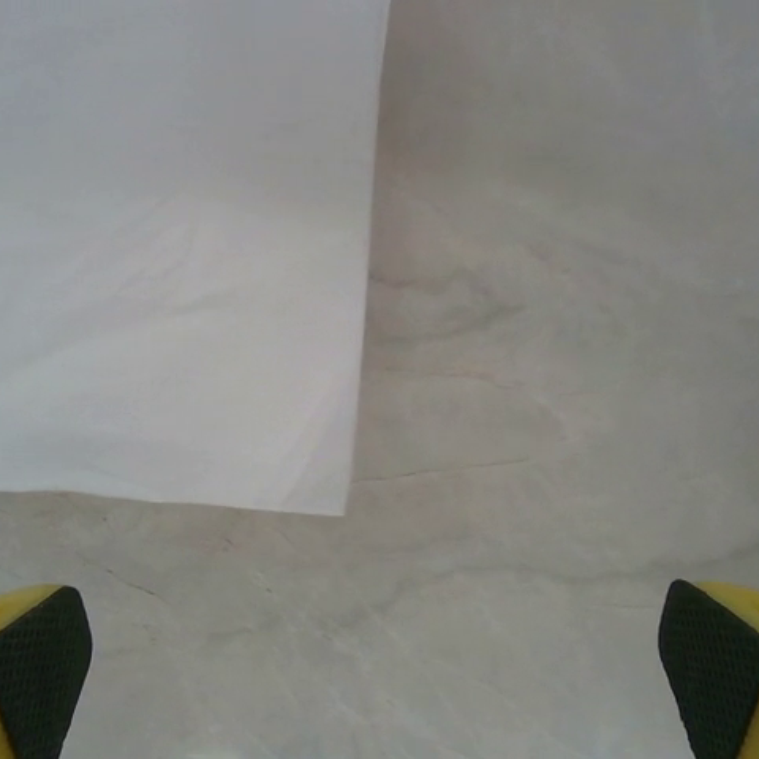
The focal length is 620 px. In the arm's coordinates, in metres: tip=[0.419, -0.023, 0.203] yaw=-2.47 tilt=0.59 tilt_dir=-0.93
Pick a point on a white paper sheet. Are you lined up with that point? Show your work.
White paper sheet: at (122, 185)
Where the gripper would land: (364, 516)
Offset right in the picture ≈ -0.088 m
Offset up in the picture ≈ 0.124 m
Picture right, in the arm's axes = (cos(yaw), sin(yaw)) = (cos(-2.47), sin(-2.47)) = (-0.783, -0.622)
Picture up, in the arm's axes = (-sin(yaw), cos(yaw)) = (0.622, -0.783)
Move = offset right × picture right + offset up × picture up = -0.088 × (-0.783, -0.622) + 0.124 × (0.622, -0.783) = (0.146, -0.042) m
New position = tip + move = (0.419, -0.023) + (0.146, -0.042) = (0.565, -0.065) m
Length of the move = √(0.146² + (-0.042)²) = 0.152 m
Lined up (within 0.02 m)? 0.152 ≥ 0.02, so no
